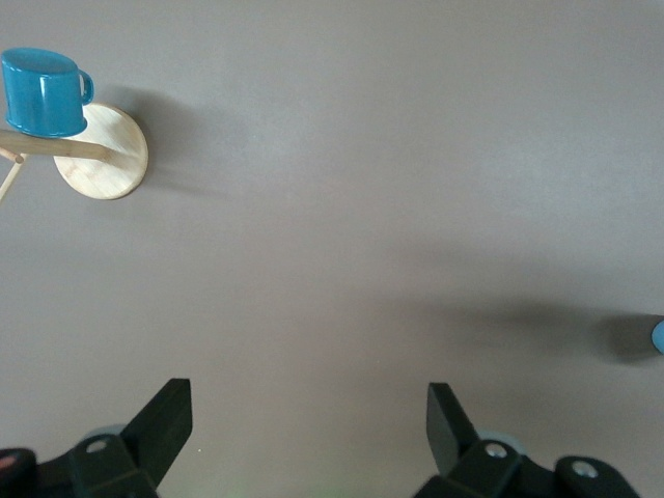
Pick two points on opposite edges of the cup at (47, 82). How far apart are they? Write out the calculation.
Real span ~ 9.0 cm
Opposite edges: (47, 51), (47, 137)
Span in the image = 137 - 51 = 86 px
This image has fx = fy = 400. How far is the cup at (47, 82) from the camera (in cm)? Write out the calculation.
Depth = focal length * real span / span in the image = 400 * 9.0 / 86 = 41.9 cm
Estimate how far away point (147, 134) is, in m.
0.564
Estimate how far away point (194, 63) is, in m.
0.546
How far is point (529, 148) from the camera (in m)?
0.559
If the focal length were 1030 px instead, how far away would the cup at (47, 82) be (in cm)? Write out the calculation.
Depth = focal length * real span / span in the image = 1030 * 9.0 / 86 = 107.8 cm
